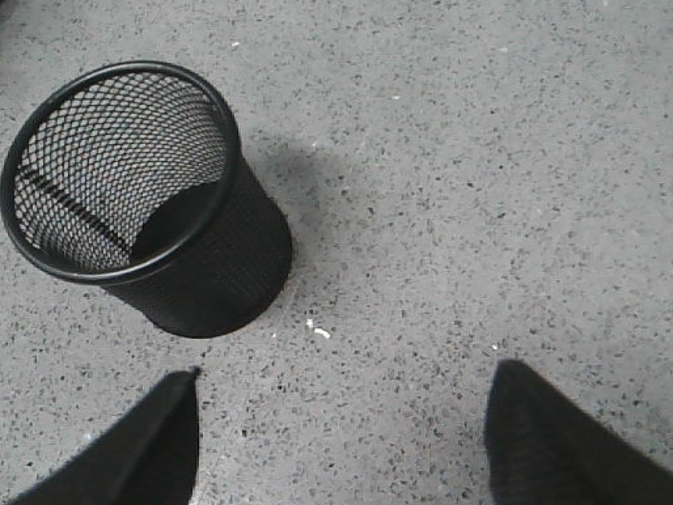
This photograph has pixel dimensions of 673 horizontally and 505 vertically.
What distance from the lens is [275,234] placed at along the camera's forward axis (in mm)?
283

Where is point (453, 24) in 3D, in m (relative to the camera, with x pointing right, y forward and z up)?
(0.063, 0.344, 0.124)

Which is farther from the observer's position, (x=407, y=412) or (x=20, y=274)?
(x=20, y=274)

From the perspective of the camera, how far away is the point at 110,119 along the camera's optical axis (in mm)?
265

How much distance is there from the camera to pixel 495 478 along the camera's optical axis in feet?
0.367

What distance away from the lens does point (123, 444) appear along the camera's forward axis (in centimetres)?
8.7

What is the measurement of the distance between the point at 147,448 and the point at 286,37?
311mm

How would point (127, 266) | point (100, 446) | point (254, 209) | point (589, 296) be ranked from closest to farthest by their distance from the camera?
point (100, 446)
point (127, 266)
point (254, 209)
point (589, 296)

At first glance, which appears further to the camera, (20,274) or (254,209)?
(20,274)

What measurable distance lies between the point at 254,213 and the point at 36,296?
0.455 feet

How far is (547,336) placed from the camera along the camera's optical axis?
0.898 feet

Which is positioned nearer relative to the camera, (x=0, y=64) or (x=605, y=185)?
(x=605, y=185)

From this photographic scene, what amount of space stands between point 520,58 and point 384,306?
0.150 meters

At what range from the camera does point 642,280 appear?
276 millimetres

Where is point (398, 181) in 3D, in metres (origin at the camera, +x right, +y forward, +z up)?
(0.031, 0.314, 0.035)

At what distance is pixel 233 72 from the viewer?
35.6 centimetres

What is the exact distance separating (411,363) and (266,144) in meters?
0.137

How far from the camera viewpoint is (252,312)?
293 millimetres

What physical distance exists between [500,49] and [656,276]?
0.140 metres

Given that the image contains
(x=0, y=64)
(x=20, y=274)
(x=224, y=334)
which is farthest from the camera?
(x=0, y=64)

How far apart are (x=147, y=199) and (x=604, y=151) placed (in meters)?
0.221

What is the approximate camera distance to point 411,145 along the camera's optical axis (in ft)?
1.050

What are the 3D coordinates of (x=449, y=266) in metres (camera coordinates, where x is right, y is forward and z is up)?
(0.052, 0.293, -0.006)
